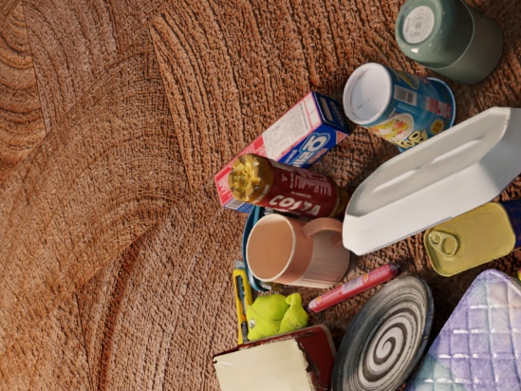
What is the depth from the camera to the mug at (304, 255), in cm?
107.9
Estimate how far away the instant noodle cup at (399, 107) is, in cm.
100.8
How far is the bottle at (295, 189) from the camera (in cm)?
105.3
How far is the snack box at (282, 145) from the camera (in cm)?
116.7
